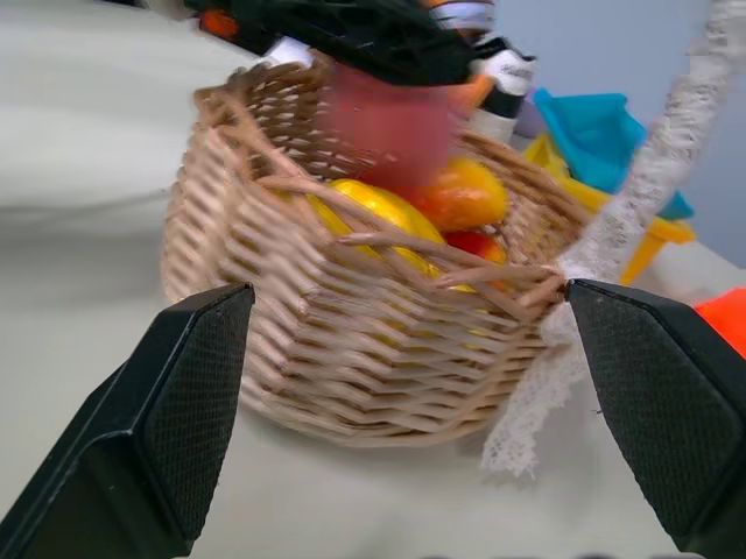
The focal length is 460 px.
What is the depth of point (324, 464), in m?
0.192
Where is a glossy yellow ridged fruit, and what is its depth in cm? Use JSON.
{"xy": [381, 203], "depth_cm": 22.7}
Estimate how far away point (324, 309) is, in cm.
15.8
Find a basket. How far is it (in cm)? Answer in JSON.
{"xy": [371, 352], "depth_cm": 16.4}
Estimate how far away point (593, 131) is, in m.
0.383
